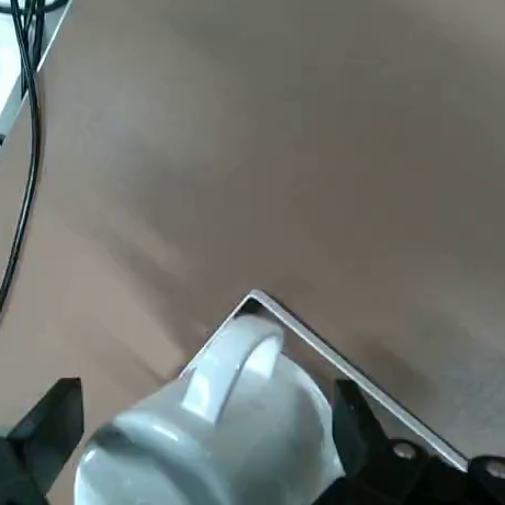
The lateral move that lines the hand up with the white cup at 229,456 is 8 mm to the right.
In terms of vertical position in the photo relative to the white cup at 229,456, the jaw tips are further up.
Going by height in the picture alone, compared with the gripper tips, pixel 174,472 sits lower.
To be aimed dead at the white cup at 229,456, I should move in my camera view down.
